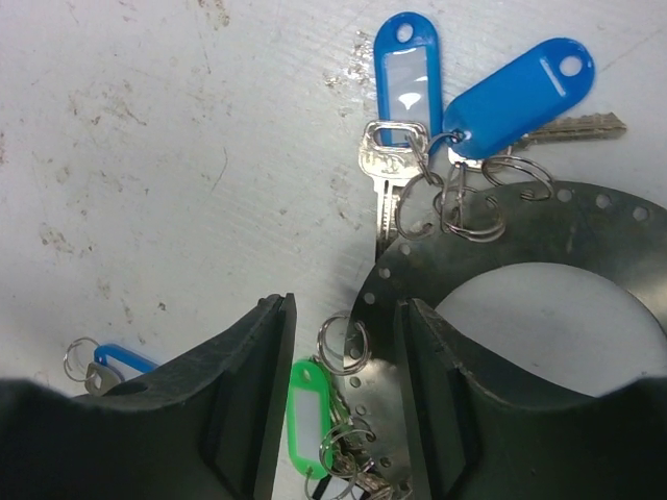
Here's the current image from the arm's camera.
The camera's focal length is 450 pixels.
If the arm was aimed at the green tag at (307, 385) but stopped at the blue-tagged key at (541, 83), on which side of its target did it miss, left or right?

right

If the blue-tagged key at (541, 83) and the silver key at (387, 161) were packed in a box in reverse order from how the photo shows them, which side would the silver key at (387, 161) be on, right or left?

right

